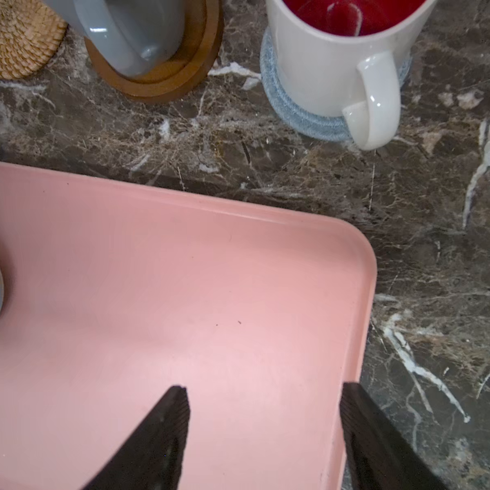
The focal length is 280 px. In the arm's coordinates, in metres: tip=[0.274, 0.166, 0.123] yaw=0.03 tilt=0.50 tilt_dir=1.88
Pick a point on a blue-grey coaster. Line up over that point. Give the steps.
Blue-grey coaster: pixel (324, 128)
Spot straight below the gripper: (284, 318)
Error right in the picture ≈ 0.029 m
Error up in the picture ≈ 0.129 m
Picture right, in the arm's axes = (cos(yaw), sin(yaw)) = (cos(0.03), sin(0.03)) = (1.000, 0.030)
Picture up, in the arm's axes = (-sin(yaw), cos(yaw)) = (-0.030, 1.000)
Move = error right × picture right + error up × picture up = 0.029 × (1.000, 0.030) + 0.129 × (-0.030, 1.000) = (0.025, 0.130) m
Target = tip + move = (0.274, 0.166) + (0.025, 0.130) = (0.299, 0.296) m
Length of the move = √(0.025² + 0.130²) = 0.132 m
Lined up to begin with (within 0.02 m)? 0.132 ≥ 0.02, so no
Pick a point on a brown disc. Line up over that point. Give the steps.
Brown disc: pixel (177, 75)
Spot straight below the gripper: (284, 318)
Error right in the picture ≈ -0.080 m
Error up in the picture ≈ 0.169 m
Picture right, in the arm's axes = (cos(yaw), sin(yaw)) = (cos(0.03), sin(0.03)) = (1.000, 0.030)
Picture up, in the arm's axes = (-sin(yaw), cos(yaw)) = (-0.030, 1.000)
Move = error right × picture right + error up × picture up = -0.080 × (1.000, 0.030) + 0.169 × (-0.030, 1.000) = (-0.085, 0.167) m
Target = tip + move = (0.274, 0.166) + (-0.085, 0.167) = (0.189, 0.333) m
Length of the move = √((-0.085)² + 0.167²) = 0.187 m
Lined up to begin with (within 0.02 m)? 0.187 ≥ 0.02, so no
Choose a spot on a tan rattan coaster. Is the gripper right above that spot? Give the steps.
Tan rattan coaster: pixel (10, 33)
Spot straight below the gripper: (284, 318)
Error right in the picture ≈ -0.229 m
Error up in the picture ≈ 0.217 m
Picture right, in the arm's axes = (cos(yaw), sin(yaw)) = (cos(0.03), sin(0.03)) = (1.000, 0.030)
Picture up, in the arm's axes = (-sin(yaw), cos(yaw)) = (-0.030, 1.000)
Move = error right × picture right + error up × picture up = -0.229 × (1.000, 0.030) + 0.217 × (-0.030, 1.000) = (-0.236, 0.210) m
Target = tip + move = (0.274, 0.166) + (-0.236, 0.210) = (0.038, 0.376) m
Length of the move = √((-0.236)² + 0.210²) = 0.316 m
Lined up (within 0.02 m)? 0.316 ≥ 0.02, so no
